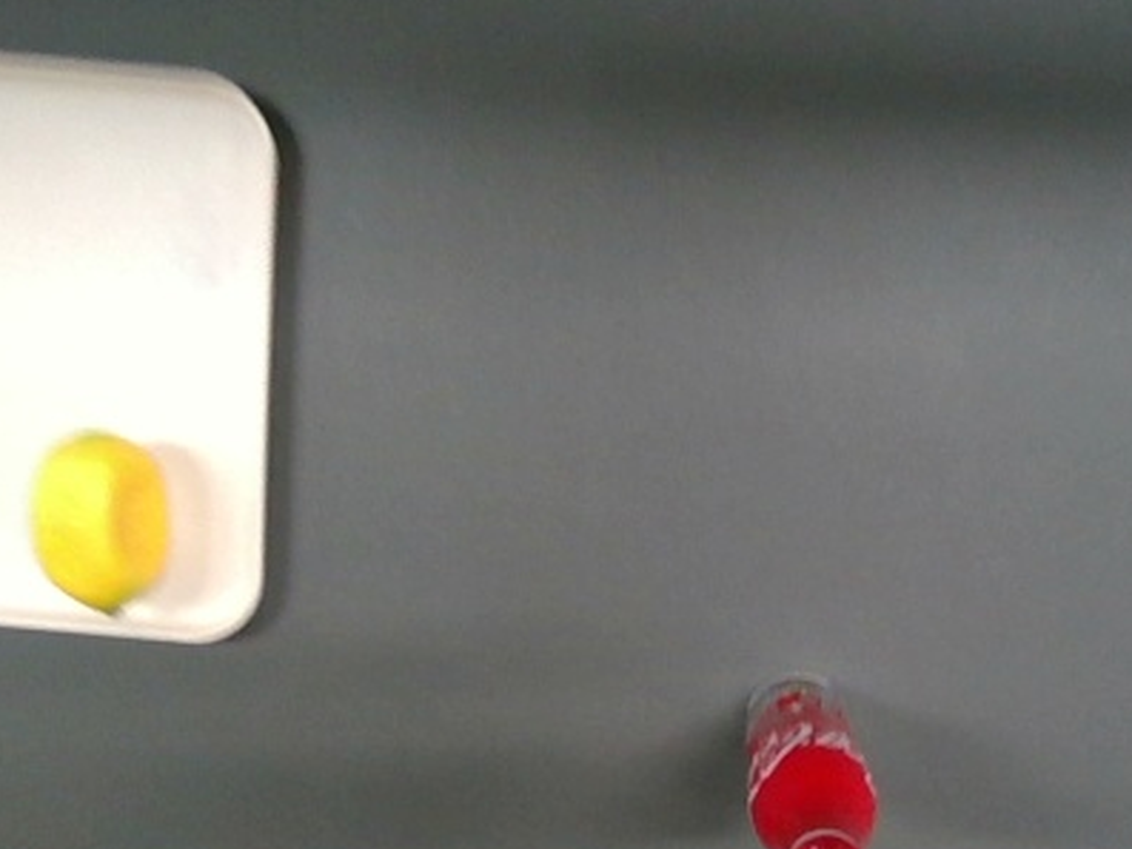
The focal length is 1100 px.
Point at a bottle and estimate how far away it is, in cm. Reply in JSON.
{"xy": [811, 782], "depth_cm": 39.8}
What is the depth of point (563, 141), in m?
0.507
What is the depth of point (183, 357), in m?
0.516
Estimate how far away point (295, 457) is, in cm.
52.2
